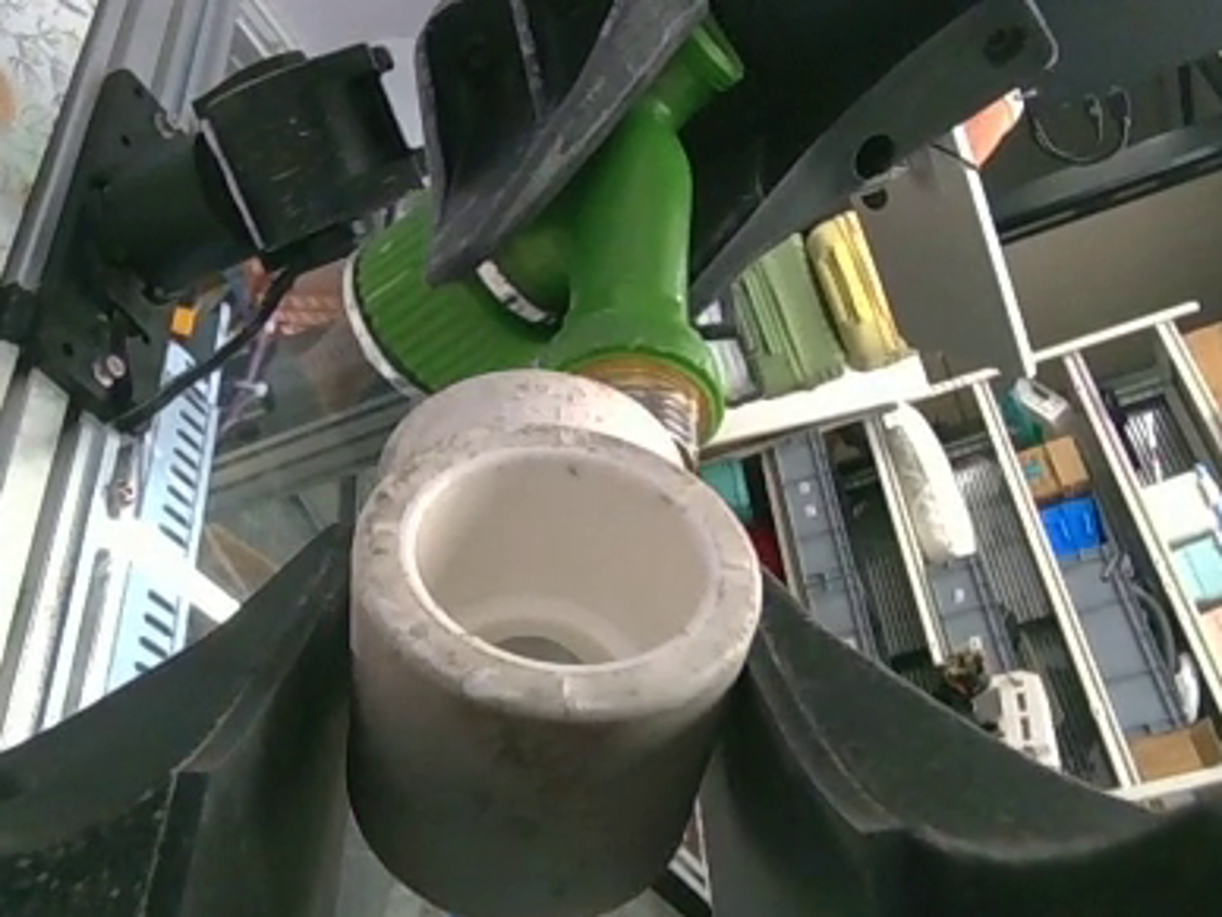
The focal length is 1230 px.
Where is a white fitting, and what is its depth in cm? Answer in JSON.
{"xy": [552, 584], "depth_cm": 11.2}
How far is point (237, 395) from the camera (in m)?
0.64
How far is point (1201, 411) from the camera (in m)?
4.07
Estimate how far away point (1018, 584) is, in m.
4.09
